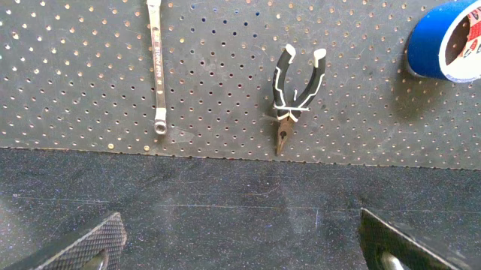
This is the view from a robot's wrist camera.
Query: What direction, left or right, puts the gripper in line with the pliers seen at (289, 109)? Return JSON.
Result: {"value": "right"}
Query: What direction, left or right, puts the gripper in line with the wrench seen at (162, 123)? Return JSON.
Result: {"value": "left"}
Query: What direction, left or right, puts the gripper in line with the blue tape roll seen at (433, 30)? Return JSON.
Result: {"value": "right"}
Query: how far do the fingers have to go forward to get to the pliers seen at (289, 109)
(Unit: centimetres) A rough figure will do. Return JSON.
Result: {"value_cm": 23}
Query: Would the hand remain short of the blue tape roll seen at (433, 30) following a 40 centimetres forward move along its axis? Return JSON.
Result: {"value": false}
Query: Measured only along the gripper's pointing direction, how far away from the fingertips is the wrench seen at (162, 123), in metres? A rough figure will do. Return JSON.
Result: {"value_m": 0.23}
